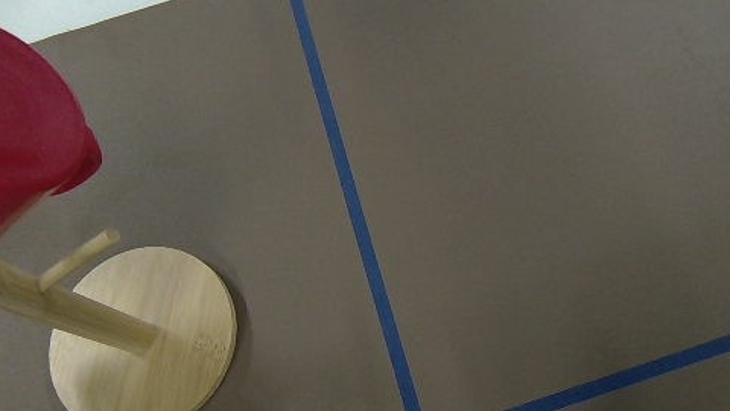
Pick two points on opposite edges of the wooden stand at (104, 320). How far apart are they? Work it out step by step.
Real span: about 11.4 cm
Edges: (50, 372), (179, 251)
Apparent span = sqrt((179 - 50)^2 + (372 - 251)^2) = 177 px
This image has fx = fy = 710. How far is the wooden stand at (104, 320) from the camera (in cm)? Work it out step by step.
Depth = focal length * real span / apparent span = 710 * 11.4 / 177 = 45.7 cm
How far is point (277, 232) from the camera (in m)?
0.507
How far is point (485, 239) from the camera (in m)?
0.494
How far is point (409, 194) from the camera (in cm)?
51.0
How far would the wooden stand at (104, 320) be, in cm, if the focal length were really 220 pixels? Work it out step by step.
Depth = focal length * real span / apparent span = 220 * 11.4 / 177 = 14.2 cm
